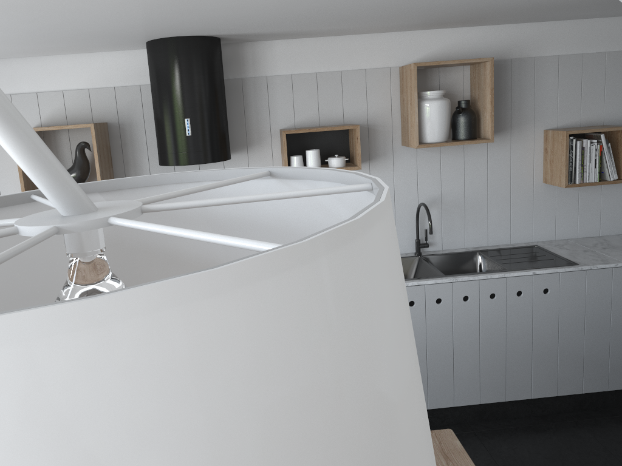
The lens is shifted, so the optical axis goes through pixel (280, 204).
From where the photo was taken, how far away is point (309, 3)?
2189mm

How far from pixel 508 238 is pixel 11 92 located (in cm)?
325

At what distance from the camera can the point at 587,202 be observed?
3.53 m

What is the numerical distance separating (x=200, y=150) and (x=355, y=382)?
275cm

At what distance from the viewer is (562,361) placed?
3086mm

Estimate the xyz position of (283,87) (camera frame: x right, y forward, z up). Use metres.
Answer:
(0.02, 3.28, 0.71)

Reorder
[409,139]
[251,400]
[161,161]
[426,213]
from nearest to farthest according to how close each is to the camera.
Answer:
[251,400], [161,161], [409,139], [426,213]

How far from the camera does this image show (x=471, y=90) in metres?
3.34

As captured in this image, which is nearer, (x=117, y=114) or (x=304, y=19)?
(x=304, y=19)

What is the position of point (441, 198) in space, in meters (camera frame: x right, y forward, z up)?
(1.04, 3.47, 0.04)

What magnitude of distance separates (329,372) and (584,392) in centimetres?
355

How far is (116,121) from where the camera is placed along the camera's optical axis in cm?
326

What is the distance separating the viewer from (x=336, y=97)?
3.31 m

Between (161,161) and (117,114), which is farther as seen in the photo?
(117,114)

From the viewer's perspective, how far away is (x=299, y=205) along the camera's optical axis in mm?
486

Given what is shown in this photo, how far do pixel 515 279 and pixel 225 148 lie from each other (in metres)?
1.78

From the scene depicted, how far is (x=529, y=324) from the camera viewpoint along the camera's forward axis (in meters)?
3.03

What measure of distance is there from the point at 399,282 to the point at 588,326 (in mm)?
3306

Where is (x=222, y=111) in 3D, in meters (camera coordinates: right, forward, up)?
(-0.32, 2.99, 0.51)

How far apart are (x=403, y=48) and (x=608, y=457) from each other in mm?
2504

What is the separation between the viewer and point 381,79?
3314 millimetres

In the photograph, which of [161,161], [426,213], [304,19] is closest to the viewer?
[304,19]

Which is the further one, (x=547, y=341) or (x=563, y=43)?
(x=563, y=43)
